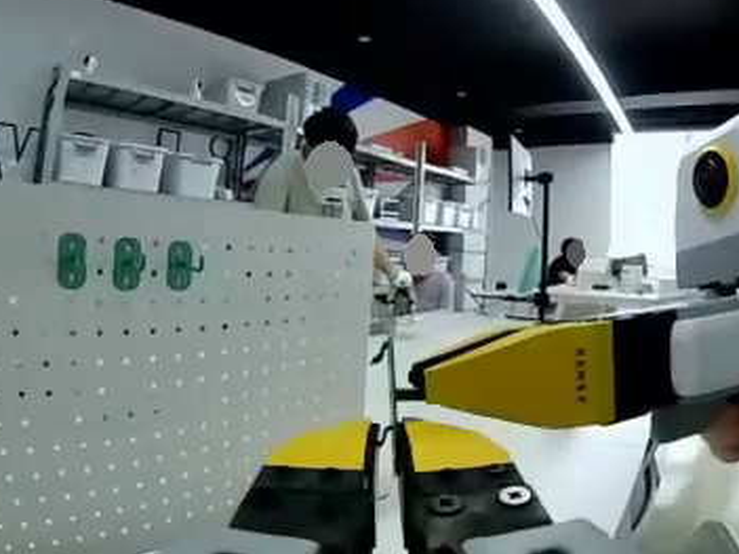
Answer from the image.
does point (64, 390) exceed 20 centimetres in distance from the camera
Reply YES or NO.
YES
What's the camera depth reading for the pegboard at pixel (57, 403)? Answer in a sentence.
The pegboard at pixel (57, 403) has a depth from the camera of 29.3 centimetres.
What's the range from the camera to point (57, 15)? Answer in a sentence.
The z-distance from the camera to point (57, 15) is 192.1 centimetres.
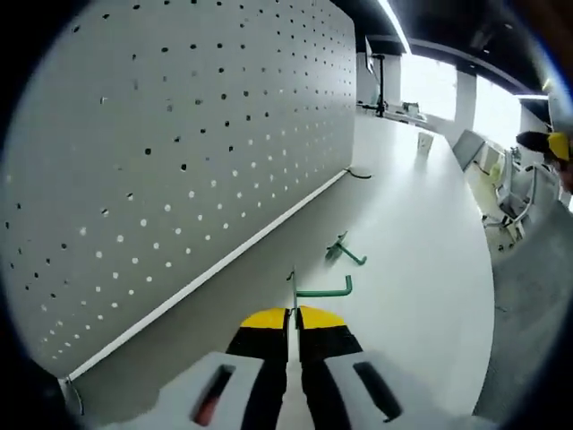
does the green hook at pixel (324, 293) exceed 12 centimetres in distance from the camera
Reply YES or NO.
YES
What's the camera depth reading for the white perforated mounting plate at pixel (179, 134)? Answer in a sentence.
The white perforated mounting plate at pixel (179, 134) has a depth from the camera of 12.0 centimetres.
What's the range from the camera to point (145, 295)? Answer in a sentence.
The z-distance from the camera to point (145, 295) is 13.7 centimetres.
